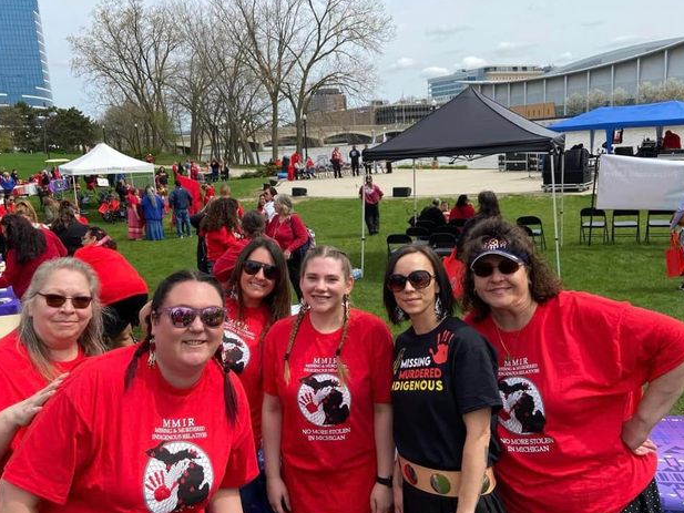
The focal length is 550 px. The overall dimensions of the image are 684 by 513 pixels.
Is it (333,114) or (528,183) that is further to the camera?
(333,114)

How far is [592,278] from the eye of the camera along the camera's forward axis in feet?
31.0

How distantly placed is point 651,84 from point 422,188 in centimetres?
6720

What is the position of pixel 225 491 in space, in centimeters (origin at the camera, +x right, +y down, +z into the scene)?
(-42, 86, 200)

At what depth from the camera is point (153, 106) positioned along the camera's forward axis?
167 ft

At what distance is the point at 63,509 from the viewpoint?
1631mm

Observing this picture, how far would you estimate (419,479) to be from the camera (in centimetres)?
200

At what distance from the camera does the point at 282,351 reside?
241 cm

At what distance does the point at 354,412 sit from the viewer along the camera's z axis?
2284mm

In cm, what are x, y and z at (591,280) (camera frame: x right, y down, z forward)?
(415, 40, 934)

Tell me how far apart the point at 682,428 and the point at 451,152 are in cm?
626

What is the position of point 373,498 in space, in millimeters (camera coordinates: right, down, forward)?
(127, 998, 2296)

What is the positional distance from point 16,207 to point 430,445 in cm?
780

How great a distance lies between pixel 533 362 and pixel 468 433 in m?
0.40

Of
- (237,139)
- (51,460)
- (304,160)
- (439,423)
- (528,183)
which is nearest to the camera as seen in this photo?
(51,460)

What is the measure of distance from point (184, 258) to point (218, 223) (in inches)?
265

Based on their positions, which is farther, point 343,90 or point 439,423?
point 343,90

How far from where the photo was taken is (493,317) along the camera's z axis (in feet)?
7.27

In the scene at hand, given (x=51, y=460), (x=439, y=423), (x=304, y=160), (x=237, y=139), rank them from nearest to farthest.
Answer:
(x=51, y=460)
(x=439, y=423)
(x=304, y=160)
(x=237, y=139)

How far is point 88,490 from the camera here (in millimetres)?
1628

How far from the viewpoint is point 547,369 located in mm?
2049

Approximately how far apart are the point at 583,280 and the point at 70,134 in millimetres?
73816
